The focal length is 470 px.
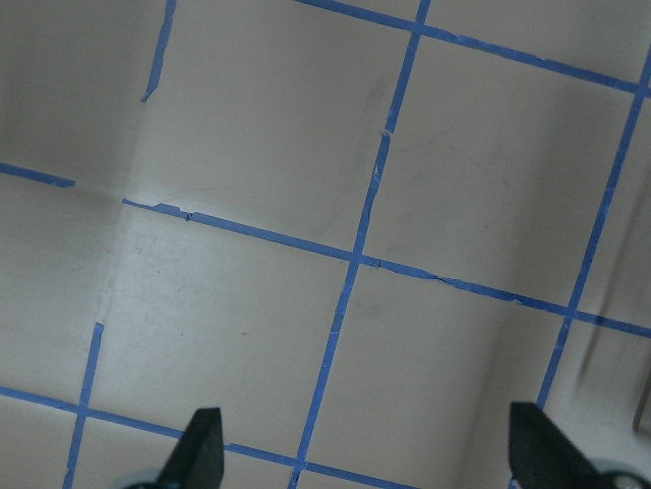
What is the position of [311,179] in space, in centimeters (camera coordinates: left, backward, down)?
(1.6, -49.1, -6.7)

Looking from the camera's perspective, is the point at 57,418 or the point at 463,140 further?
the point at 57,418

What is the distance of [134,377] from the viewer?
51.7cm

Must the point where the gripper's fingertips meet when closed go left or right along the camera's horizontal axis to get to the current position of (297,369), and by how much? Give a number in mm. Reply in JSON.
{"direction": "left", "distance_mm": 45}

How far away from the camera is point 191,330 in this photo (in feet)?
1.675

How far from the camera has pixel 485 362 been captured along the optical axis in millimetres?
514

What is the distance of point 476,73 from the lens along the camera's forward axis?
1.567ft

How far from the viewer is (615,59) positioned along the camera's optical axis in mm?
476

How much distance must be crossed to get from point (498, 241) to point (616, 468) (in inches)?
11.57

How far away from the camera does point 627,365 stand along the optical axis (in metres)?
0.514

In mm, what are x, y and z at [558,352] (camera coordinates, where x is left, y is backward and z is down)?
(-251, -512, 117)

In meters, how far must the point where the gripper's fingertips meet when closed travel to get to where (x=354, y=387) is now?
0.371

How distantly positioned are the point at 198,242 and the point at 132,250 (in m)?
0.071

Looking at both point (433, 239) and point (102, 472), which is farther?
point (102, 472)

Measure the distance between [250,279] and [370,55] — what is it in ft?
0.856

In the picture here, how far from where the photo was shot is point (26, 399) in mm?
520

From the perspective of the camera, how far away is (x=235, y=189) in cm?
49.2

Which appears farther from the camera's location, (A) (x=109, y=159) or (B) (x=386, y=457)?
(B) (x=386, y=457)

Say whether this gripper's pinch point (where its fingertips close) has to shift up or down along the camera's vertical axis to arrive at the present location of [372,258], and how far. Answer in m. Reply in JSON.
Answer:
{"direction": "up", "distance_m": 0.043}

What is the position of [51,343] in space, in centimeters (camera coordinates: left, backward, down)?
(30.0, -51.2, 10.8)

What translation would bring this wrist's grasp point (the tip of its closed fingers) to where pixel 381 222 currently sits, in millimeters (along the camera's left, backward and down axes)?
(-45, -336, -81)

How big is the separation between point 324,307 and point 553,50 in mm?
351

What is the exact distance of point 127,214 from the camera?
495mm

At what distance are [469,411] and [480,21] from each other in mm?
408

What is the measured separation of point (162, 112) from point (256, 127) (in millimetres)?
98
